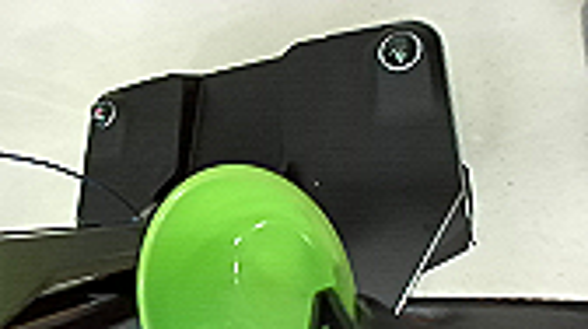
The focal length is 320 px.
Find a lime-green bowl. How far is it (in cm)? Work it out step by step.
Position in the image: (246, 253)
Opposite edges: (141, 246), (341, 246)
Size in the image = 341 - 141 = 200 px
Actual size ~ 11.1 cm
Depth = focal length * actual size / size in the image = 320 * 11.1 / 200 = 17.8 cm
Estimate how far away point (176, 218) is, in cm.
17.9
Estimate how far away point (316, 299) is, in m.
0.140
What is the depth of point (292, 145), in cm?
44.9
